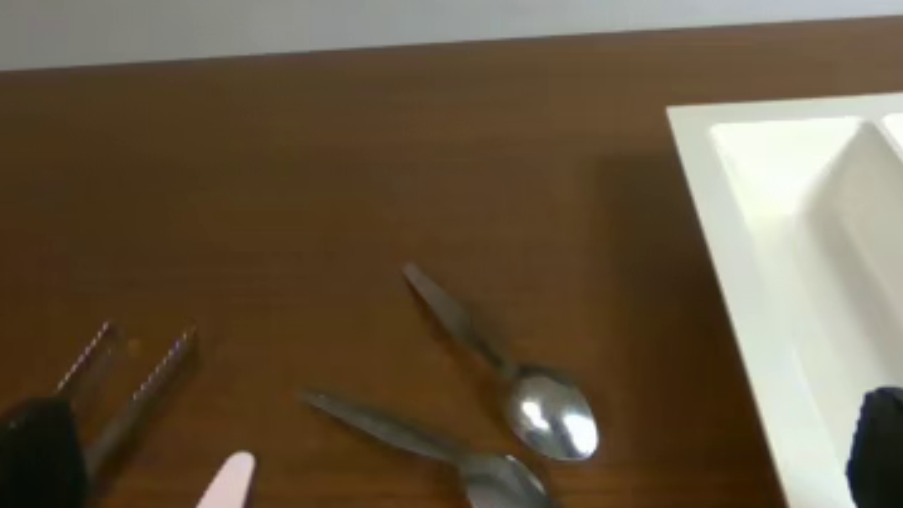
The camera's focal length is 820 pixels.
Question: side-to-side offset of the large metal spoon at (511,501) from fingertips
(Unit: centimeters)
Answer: right by 1.3 centimeters

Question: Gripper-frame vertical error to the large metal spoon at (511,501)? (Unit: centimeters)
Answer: down by 15.2 centimeters

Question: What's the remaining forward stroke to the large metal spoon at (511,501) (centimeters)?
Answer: 12.0 centimeters

